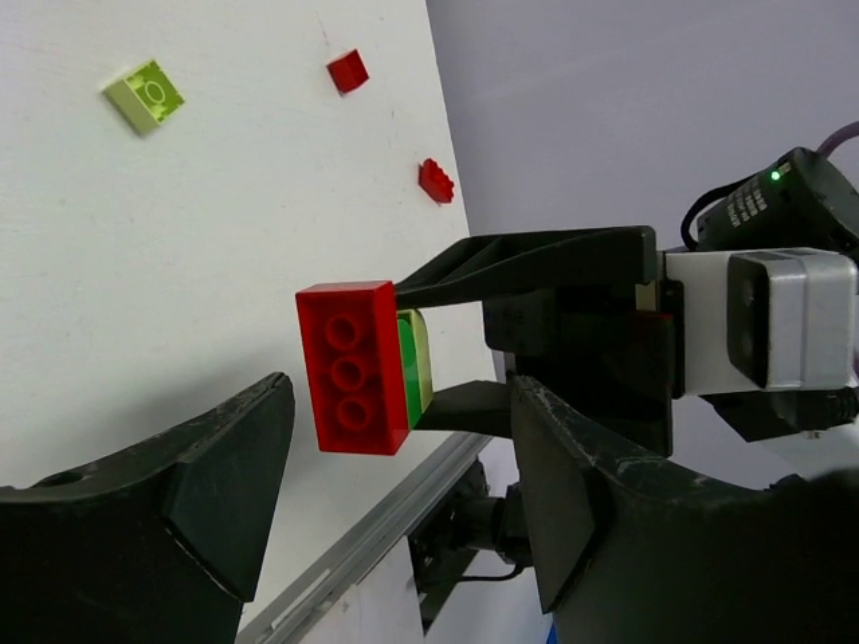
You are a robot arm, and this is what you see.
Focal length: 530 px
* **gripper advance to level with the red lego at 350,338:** 3.9 centimetres
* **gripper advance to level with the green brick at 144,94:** 23.5 centimetres
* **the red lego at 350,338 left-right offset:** left by 2.0 centimetres
